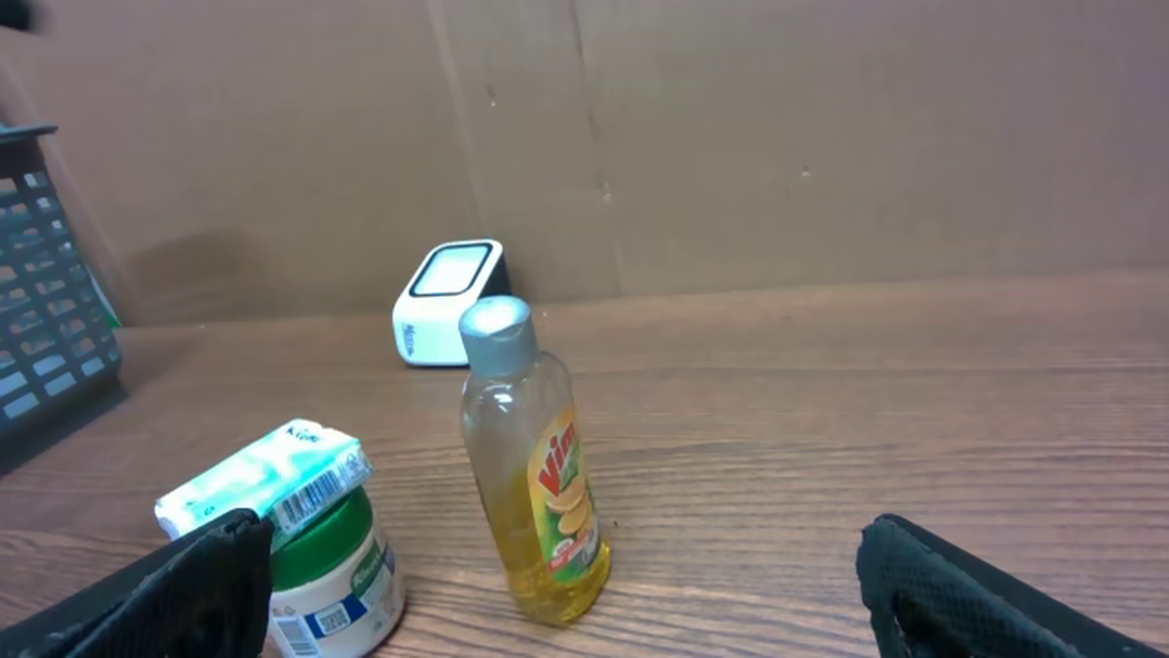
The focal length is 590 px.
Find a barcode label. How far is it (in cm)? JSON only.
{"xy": [315, 496], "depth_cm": 26.6}
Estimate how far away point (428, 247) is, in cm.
69.3
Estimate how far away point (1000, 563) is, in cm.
28.0
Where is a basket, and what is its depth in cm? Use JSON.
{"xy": [59, 348], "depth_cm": 57.1}
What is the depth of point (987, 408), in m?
0.380
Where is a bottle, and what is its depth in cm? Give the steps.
Location: (521, 437)
Edge pixels: (474, 473), (579, 448)
Span in pixels = √((579 − 474)² + (473 − 448)²) = 108 px
Real span ≈ 4.9 cm
Distance from the camera = focal length × real span / span in pixels = 590 × 4.9 / 108 = 26.8 cm
